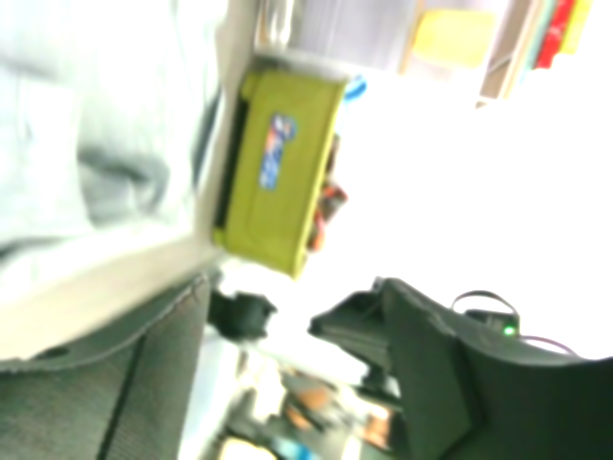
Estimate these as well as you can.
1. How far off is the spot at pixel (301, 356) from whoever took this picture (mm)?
631mm.
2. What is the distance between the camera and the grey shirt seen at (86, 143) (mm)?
343mm.
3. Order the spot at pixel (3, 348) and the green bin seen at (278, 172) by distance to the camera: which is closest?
The spot at pixel (3, 348).
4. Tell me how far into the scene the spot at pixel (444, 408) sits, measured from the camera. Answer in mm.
63mm.
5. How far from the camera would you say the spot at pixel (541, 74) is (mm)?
524mm.
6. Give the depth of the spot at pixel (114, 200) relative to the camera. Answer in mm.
339mm.
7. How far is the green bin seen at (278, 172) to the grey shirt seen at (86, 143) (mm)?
299mm.
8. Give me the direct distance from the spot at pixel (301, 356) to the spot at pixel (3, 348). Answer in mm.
414mm.
